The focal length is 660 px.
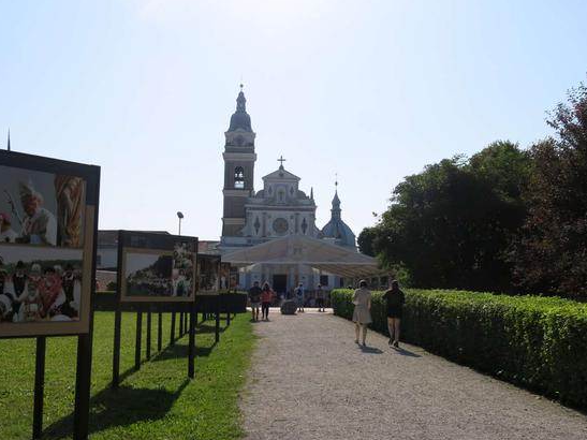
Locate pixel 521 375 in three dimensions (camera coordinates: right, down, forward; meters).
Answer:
(3.25, 2.21, 9.57)

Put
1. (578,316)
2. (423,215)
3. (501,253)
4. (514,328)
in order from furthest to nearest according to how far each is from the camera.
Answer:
(423,215) > (501,253) > (514,328) > (578,316)

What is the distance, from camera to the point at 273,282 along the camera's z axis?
64.9 m

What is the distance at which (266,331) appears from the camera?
19.7m

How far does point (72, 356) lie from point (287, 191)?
6232 cm

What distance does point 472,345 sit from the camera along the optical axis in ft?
38.0

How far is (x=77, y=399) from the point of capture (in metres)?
4.77

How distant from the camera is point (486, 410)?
7641mm

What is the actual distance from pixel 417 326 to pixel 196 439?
399 inches

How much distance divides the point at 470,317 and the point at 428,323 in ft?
8.50

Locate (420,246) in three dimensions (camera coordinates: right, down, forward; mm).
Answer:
(5299, 1102, 27981)

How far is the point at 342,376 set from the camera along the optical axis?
10120mm

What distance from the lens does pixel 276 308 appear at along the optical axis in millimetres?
41241

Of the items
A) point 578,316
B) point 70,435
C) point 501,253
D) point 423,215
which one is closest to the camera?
point 70,435

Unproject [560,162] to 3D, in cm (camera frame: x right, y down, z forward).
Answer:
(573, -123, 1441)

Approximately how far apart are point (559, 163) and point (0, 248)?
12.7 meters

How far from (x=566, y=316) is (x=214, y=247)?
6655 centimetres

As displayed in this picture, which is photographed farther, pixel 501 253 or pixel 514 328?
pixel 501 253

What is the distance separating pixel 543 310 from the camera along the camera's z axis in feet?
29.8

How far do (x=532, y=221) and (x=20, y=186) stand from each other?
13.3 m

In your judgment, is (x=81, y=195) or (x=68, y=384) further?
(x=68, y=384)

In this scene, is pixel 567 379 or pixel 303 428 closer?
pixel 303 428

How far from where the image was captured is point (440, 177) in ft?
91.8
